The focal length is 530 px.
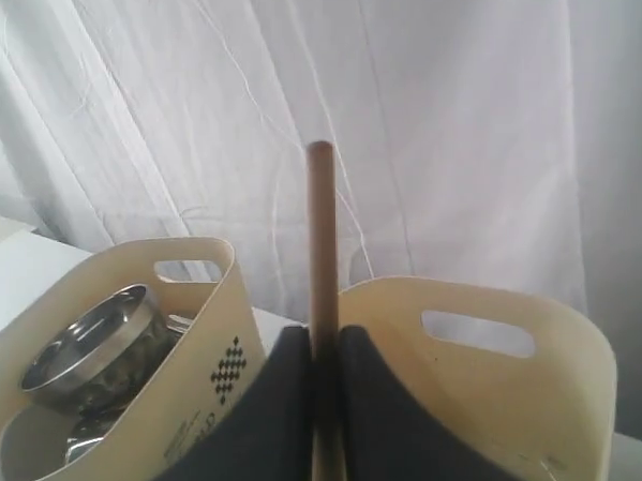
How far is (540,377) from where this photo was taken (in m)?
0.335

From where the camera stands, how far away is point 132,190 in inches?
29.95

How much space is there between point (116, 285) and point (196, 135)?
198mm

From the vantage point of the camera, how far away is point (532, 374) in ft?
1.112

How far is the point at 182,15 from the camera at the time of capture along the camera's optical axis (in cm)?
50.9

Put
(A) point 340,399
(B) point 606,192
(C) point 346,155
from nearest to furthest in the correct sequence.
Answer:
(A) point 340,399 → (B) point 606,192 → (C) point 346,155

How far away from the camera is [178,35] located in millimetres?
529

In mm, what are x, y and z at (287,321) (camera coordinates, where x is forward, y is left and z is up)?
(576, 36, -88)

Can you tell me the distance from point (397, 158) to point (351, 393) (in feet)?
1.280

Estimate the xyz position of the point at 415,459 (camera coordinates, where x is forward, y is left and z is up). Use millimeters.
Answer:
(69, -12, -28)

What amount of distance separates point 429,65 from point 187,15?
0.253 meters

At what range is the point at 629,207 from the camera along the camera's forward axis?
0.367 metres

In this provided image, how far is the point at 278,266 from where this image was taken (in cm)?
66.0

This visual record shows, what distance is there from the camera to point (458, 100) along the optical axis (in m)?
0.395

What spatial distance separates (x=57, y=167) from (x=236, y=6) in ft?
1.759

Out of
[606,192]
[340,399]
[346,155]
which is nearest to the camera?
[340,399]

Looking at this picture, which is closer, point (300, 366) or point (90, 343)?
point (300, 366)

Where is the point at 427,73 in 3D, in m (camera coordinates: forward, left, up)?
(0.398, -0.080, 0.126)

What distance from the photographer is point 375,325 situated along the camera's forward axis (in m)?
0.386

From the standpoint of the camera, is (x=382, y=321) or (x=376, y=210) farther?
(x=376, y=210)

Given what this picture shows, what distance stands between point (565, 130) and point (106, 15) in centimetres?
48.5

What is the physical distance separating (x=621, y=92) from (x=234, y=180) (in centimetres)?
40.6

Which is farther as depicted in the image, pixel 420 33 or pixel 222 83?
pixel 222 83
